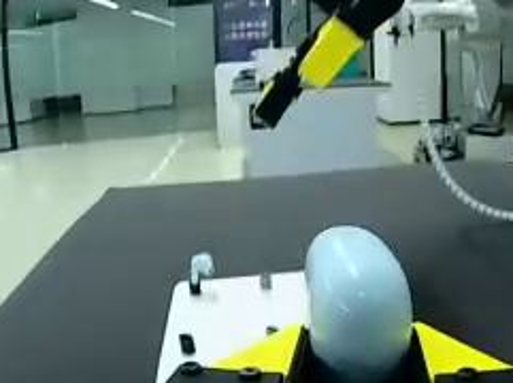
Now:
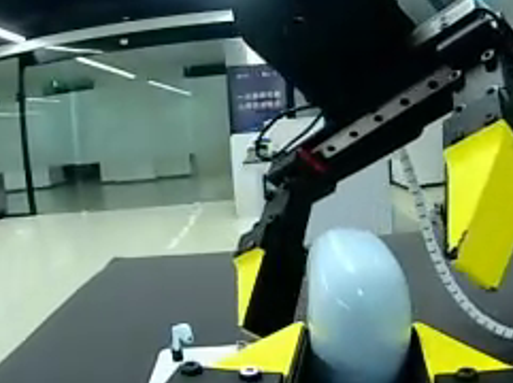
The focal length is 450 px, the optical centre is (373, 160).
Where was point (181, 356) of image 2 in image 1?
[199, 291]
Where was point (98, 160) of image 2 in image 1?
[80, 92]
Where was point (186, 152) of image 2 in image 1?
[168, 82]
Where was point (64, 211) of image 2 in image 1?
[46, 144]
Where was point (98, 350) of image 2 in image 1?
[104, 287]
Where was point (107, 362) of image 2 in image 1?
[115, 301]
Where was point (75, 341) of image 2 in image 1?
[77, 279]
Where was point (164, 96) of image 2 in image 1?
[148, 26]
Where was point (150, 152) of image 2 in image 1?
[132, 82]
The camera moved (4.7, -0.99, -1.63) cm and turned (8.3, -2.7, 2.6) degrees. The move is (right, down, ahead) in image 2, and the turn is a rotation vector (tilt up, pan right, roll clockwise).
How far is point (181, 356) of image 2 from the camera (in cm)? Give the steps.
Match in image 1: (199, 291)
Lens distortion: too large to triangulate
Depth by eye ≈ 34.1 cm
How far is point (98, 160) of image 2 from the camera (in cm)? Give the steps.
Match in image 1: (80, 92)
Lens distortion: too large to triangulate
Depth by eye ≈ 445.6 cm
